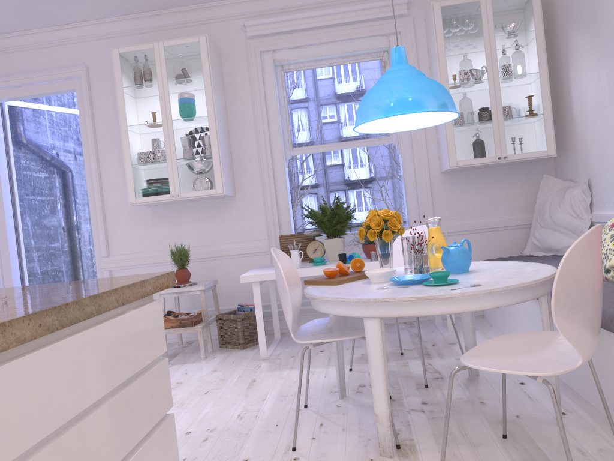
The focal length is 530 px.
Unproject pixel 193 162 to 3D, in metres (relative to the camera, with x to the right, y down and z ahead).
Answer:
(-0.93, -0.56, 4.35)

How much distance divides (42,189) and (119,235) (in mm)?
1255

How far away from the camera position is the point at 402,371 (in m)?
3.15

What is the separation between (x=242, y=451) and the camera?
227 cm

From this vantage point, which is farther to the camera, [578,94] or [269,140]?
[269,140]

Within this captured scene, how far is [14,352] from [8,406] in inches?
3.7

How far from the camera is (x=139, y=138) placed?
4.39m

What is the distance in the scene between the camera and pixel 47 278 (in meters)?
5.41

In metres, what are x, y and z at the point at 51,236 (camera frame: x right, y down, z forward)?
(-2.64, 0.06, 5.48)

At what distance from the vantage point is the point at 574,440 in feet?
6.71

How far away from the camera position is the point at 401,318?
457cm

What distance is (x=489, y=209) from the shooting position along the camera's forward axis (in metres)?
4.53

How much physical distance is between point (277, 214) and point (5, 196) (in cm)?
262

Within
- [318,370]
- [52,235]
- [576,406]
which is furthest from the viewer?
[52,235]

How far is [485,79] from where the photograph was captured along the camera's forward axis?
4119 mm

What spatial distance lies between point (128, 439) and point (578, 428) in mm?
1800

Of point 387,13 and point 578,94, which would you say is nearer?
point 578,94

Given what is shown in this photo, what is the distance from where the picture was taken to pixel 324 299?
219 cm

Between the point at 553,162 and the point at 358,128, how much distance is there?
2.33 meters

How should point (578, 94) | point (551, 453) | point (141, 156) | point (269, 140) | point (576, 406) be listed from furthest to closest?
point (269, 140), point (141, 156), point (578, 94), point (576, 406), point (551, 453)

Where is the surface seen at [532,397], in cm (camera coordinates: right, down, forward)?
(107, 79, 253)

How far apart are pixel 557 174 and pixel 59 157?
16.0 ft

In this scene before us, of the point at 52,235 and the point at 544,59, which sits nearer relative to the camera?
the point at 544,59
